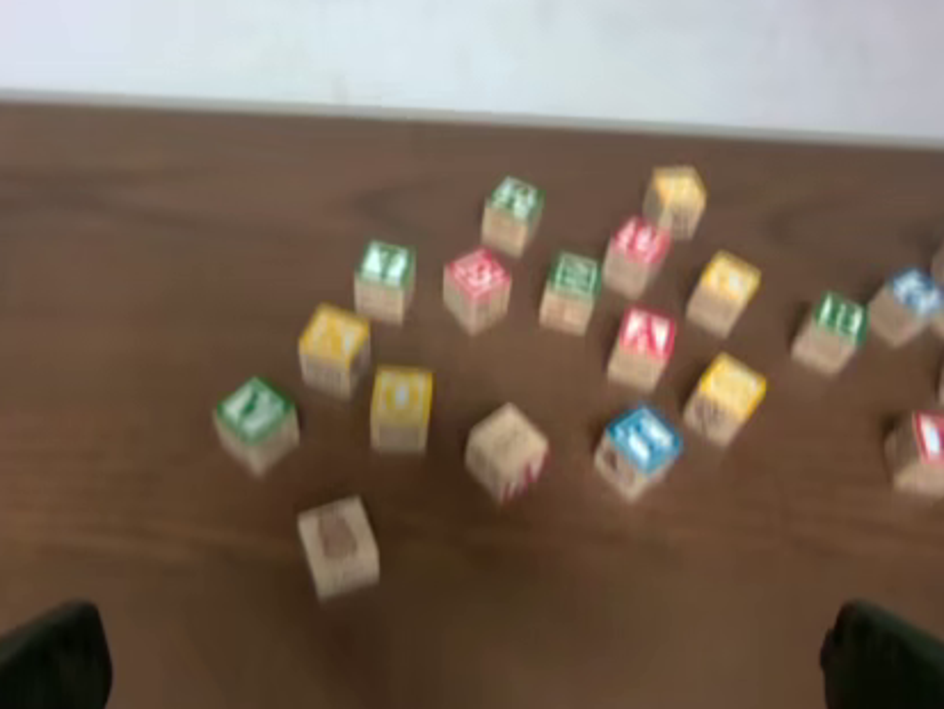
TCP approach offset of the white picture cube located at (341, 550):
7.8 inches.
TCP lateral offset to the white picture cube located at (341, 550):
Left 2.1 inches.
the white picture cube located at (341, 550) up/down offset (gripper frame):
Down 5.6 inches.
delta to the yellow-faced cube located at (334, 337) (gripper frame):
Left 2.7 inches, then down 3.2 inches, then forward 11.9 inches.
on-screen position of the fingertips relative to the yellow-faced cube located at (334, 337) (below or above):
Below.
